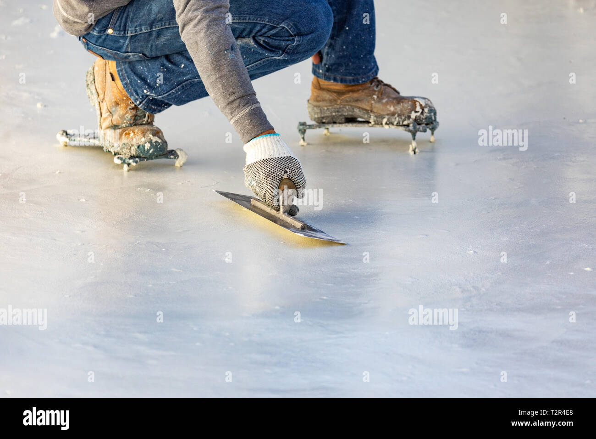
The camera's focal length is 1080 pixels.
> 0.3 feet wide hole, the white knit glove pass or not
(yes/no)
No
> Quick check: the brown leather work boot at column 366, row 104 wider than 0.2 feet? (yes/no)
Yes
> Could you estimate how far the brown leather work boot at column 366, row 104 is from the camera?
9.6 feet
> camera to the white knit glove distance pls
7.2 feet
